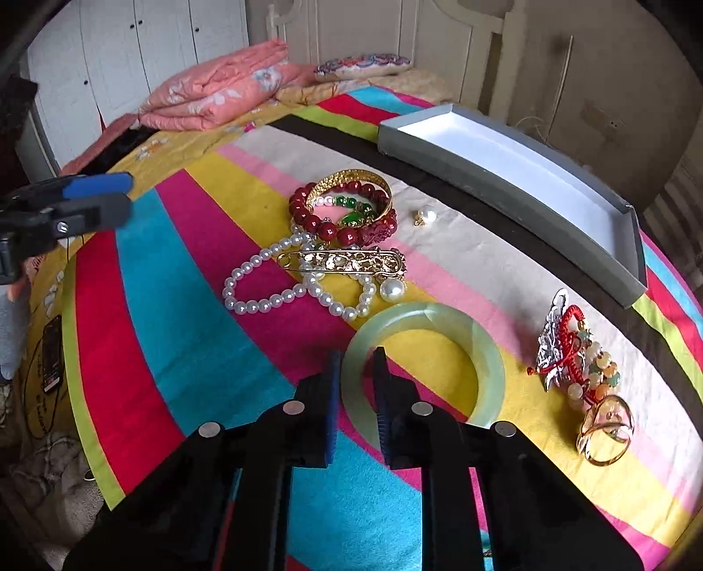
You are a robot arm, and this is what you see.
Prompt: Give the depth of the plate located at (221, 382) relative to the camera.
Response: There isn't a plate in this view.

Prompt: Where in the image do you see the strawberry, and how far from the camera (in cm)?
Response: I can't find the strawberry in this picture.

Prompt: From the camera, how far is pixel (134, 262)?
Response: I'd estimate 17.9 centimeters.

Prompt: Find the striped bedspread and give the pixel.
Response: (185, 308)

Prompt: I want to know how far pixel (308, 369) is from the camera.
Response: It's roughly 13.2 centimeters from the lens.

